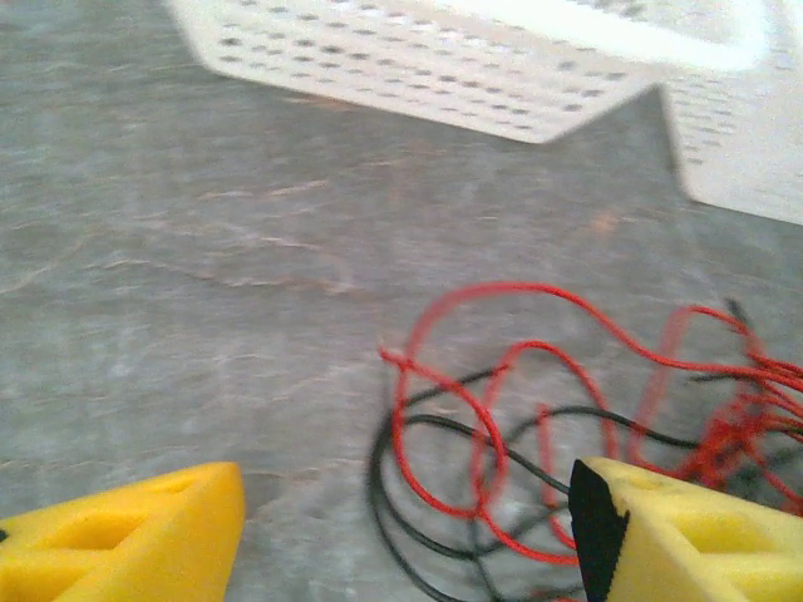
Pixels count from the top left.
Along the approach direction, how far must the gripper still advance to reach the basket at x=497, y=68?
In the gripper's forward direction, the gap from the tips to the basket at x=497, y=68 measures 15.8 centimeters.
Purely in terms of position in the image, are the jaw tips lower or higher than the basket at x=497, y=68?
In the image, the jaw tips appear lower than the basket at x=497, y=68.
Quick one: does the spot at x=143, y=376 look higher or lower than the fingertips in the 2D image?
In the 2D image, the spot at x=143, y=376 appears higher than the fingertips.
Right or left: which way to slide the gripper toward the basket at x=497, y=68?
The basket at x=497, y=68 lies to the gripper's right.
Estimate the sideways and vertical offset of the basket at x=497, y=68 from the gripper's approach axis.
To center the basket at x=497, y=68 on the tool axis, the gripper moves 3.9 centimeters right and 7.1 centimeters up.
